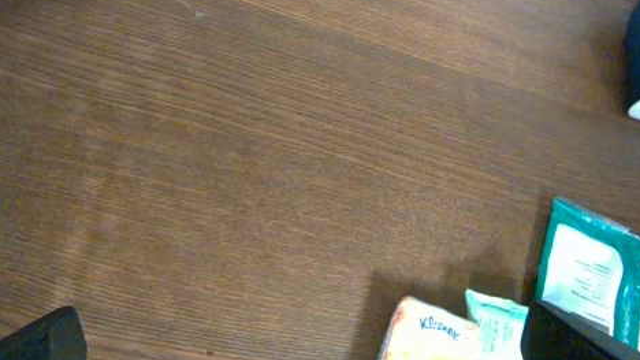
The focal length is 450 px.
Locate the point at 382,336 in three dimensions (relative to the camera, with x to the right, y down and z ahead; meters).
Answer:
(0.042, 0.107, 0.307)

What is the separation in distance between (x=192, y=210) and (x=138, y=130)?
0.065m

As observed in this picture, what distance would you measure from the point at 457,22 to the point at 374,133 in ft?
0.438

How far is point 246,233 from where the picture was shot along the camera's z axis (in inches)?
11.72

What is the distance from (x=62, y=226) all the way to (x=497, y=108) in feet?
1.104

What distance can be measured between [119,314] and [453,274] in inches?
9.04

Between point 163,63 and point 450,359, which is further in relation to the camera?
point 163,63

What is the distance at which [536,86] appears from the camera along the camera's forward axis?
0.390 metres

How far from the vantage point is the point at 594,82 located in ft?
1.341

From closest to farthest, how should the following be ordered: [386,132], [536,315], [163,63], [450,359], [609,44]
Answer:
[536,315]
[450,359]
[163,63]
[386,132]
[609,44]

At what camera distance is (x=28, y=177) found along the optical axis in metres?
0.269

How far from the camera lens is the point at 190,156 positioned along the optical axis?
0.980 feet

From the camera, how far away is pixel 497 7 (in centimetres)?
39.8

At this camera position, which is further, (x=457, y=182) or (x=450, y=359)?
(x=457, y=182)

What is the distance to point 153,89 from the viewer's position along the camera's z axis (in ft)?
0.990

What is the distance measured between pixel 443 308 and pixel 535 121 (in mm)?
181

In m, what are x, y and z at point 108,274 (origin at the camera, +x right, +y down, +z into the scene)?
(-0.130, 0.058, 0.270)

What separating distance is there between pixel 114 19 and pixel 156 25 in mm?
29

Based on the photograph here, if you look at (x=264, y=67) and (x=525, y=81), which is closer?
(x=264, y=67)

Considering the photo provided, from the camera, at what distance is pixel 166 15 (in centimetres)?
31.6

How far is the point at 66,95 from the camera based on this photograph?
0.937 feet

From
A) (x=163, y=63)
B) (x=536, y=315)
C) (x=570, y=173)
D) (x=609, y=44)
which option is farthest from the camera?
(x=609, y=44)

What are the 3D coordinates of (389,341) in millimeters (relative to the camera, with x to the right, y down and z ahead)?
(44, 104, 289)
